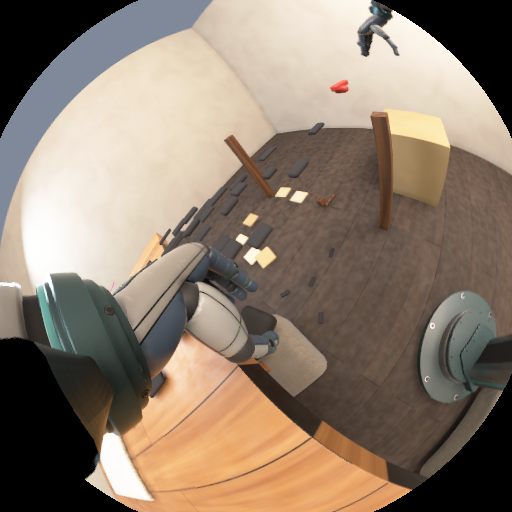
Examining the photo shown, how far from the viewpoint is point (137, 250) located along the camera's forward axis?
178.2 centimetres

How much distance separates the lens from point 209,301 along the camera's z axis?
3.10 inches

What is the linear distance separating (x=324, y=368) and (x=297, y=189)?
131.9cm

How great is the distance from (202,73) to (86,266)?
2904 millimetres

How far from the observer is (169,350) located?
54mm

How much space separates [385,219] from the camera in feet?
2.383

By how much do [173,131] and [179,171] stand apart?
1.754 feet

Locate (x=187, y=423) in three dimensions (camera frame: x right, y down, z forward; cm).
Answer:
(-10.3, 25.2, 15.1)

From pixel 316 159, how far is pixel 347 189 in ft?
1.969

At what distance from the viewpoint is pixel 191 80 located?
3.979 ft

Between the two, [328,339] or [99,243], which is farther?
[99,243]

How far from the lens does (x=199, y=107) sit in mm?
1494

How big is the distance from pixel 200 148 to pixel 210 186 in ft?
1.794

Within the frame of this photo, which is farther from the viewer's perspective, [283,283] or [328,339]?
[283,283]

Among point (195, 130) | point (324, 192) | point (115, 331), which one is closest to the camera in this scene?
point (115, 331)

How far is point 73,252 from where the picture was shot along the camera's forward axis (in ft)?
3.868

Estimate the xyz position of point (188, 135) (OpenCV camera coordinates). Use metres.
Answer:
(-0.833, -1.488, 1.613)

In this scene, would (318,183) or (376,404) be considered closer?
(376,404)

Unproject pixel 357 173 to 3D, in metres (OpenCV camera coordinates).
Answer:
(0.822, -0.668, 1.092)

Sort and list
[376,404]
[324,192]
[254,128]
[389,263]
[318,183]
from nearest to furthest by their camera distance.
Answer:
1. [376,404]
2. [389,263]
3. [324,192]
4. [318,183]
5. [254,128]

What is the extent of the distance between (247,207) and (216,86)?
1894 mm

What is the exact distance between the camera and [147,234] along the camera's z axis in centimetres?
180.6

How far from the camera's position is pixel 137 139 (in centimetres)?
125.7
